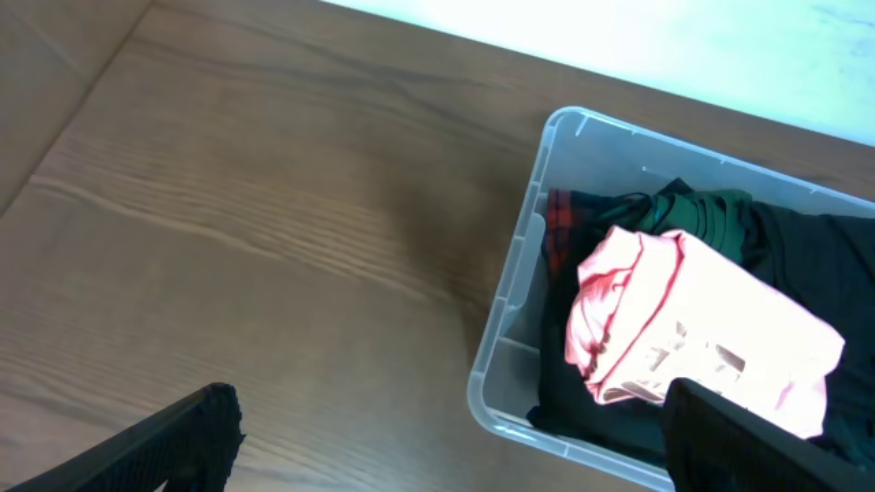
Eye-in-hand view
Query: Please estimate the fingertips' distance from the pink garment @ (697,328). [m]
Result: I'd put it at 0.268 metres.
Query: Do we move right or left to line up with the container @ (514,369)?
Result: It's right for the container @ (514,369).
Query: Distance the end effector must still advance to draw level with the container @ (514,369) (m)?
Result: 0.267 metres forward.
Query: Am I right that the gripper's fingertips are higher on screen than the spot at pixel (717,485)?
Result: Yes.
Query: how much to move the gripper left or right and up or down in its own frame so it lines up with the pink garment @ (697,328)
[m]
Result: Go 0.174 metres right and 0.108 metres down.
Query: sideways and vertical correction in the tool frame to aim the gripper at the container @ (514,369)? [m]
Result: Move the gripper 0.073 metres right and 0.228 metres down.
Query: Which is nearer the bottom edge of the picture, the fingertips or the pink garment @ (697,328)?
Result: The fingertips are closer to the bottom edge than the pink garment @ (697,328).
